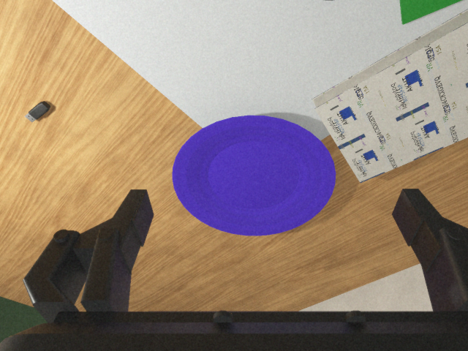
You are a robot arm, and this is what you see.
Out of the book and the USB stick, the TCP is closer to the book.
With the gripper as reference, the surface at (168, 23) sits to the left.
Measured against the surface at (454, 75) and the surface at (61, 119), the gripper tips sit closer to the surface at (454, 75).
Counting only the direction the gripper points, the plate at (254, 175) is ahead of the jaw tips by two hundred ninety-two millimetres.
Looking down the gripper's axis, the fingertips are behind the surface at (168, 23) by two hundred eighty-seven millimetres.
